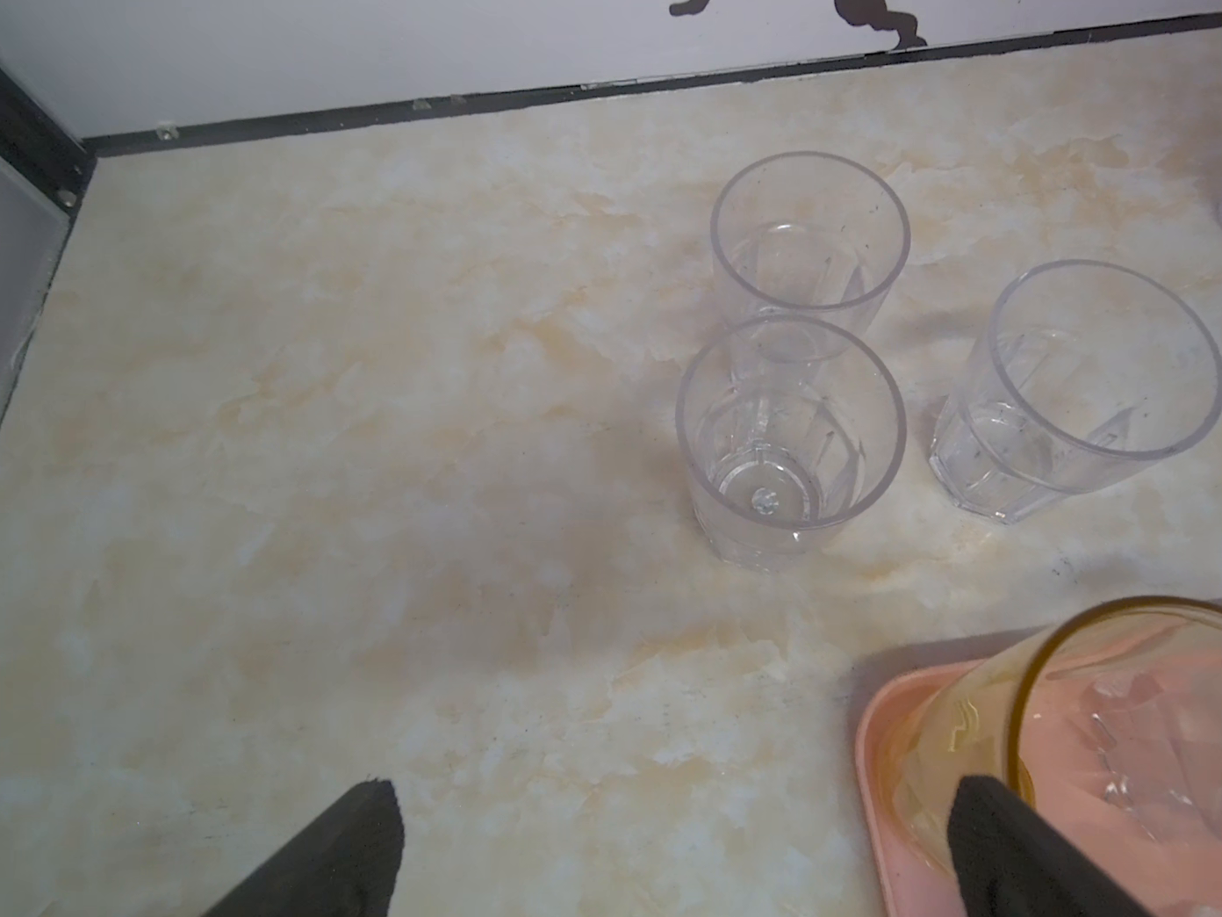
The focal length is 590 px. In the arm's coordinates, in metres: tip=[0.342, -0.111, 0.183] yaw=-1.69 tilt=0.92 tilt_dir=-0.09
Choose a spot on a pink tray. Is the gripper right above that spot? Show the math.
Pink tray: pixel (919, 895)
Where the gripper would land: (682, 801)
Error right in the picture ≈ 0.092 m
Error up in the picture ≈ -0.031 m
Picture right, in the arm's axes = (cos(yaw), sin(yaw)) = (cos(-1.69), sin(-1.69)) = (-0.119, -0.993)
Picture up, in the arm's axes = (-sin(yaw), cos(yaw)) = (0.993, -0.119)
Move = error right × picture right + error up × picture up = 0.092 × (-0.119, -0.993) + (-0.031) × (0.993, -0.119) = (-0.042, -0.088) m
Goal = tip + move = (0.342, -0.111) + (-0.042, -0.088) = (0.300, -0.199) m
Length of the move = √((-0.042)² + (-0.088)²) = 0.098 m
Lined up (within 0.02 m)? 0.098 ≥ 0.02, so no
